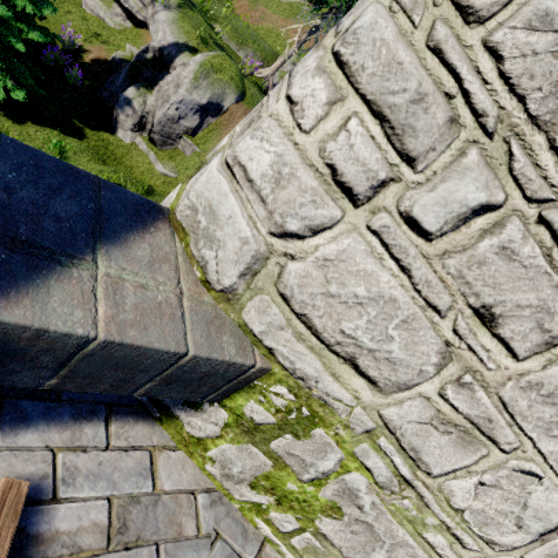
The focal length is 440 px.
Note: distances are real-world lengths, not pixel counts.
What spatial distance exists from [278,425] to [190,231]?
1263 mm

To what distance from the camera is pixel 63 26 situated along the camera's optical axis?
1301cm

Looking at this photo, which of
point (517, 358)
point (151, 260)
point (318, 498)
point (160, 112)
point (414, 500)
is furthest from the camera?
point (160, 112)

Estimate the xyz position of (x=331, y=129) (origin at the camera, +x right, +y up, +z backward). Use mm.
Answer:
(245, 673, -1971)

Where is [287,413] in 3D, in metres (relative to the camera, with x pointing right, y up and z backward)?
(0.06, -0.79, -2.61)

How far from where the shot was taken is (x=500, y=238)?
1.84 m

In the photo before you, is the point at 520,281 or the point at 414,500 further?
the point at 414,500

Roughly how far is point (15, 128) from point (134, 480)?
11146mm

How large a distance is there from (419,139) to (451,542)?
2.35 meters

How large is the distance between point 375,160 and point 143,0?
1585 cm

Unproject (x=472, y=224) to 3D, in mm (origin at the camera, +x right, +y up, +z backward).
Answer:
(843, 236, -1863)

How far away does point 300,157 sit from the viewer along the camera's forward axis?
81.3 inches

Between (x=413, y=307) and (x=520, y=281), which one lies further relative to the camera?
(x=413, y=307)

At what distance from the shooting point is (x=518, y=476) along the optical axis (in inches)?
89.3

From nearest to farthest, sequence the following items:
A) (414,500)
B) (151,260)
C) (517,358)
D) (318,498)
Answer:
1. (517,358)
2. (151,260)
3. (414,500)
4. (318,498)

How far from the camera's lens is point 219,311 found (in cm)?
243

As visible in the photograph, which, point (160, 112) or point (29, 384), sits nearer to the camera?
point (29, 384)

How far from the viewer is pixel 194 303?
2.32 meters

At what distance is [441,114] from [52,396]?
253 cm

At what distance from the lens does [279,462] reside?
279 cm

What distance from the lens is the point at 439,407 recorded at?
2265 mm

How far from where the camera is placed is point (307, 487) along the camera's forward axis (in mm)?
2795

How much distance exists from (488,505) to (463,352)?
99 centimetres
